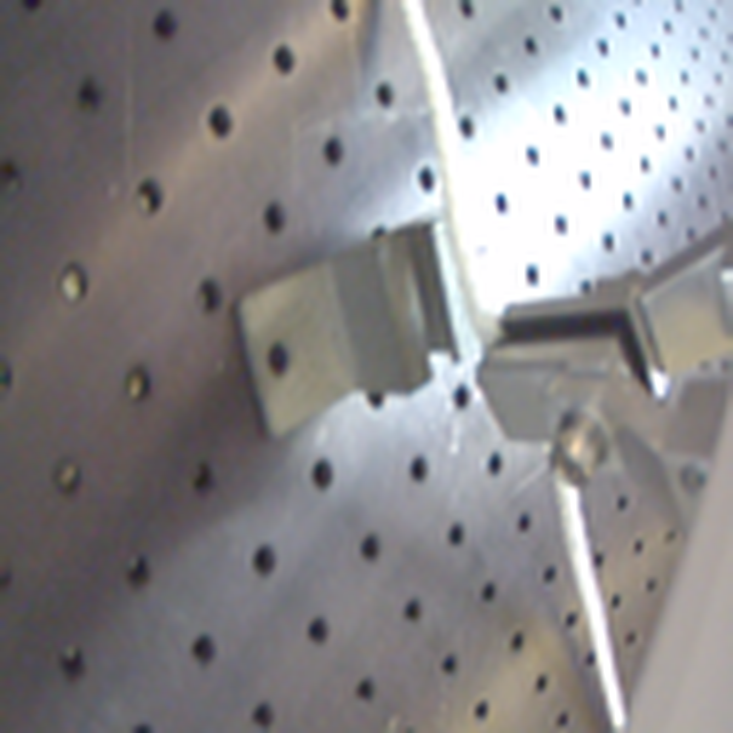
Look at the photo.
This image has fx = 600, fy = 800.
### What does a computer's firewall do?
Blocks unwanted network traffic.

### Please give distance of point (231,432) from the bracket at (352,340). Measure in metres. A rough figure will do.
approximately 0.04 m

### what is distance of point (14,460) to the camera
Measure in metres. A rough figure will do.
approximately 0.12 m

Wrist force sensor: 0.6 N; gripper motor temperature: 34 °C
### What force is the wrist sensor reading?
The wrist force sensor reads 0.6 N.

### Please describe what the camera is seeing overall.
The view is tilted and a little blurry, showing a shiny metal surface covered in rows of small holes. A bent metal piece sits against it, with more metal parts to the right. Thin pale cords or rods run above and below them, and a bright glare lights the upper right.

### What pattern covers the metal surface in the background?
It has a regular grid of small round holes.

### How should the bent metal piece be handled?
Gently, watching for sharp edges.

